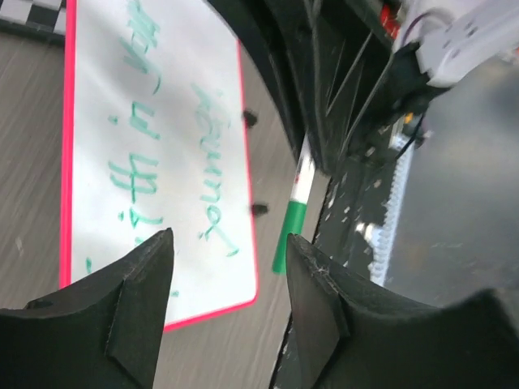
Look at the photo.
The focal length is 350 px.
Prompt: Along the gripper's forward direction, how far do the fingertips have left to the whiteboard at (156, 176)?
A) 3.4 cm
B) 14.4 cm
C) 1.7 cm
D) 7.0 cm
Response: B

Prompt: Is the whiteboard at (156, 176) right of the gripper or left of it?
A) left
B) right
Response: A

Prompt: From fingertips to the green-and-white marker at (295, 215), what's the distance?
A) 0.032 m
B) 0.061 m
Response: B

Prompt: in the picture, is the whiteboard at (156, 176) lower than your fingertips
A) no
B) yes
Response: A

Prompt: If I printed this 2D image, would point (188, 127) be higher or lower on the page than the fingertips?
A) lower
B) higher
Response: B

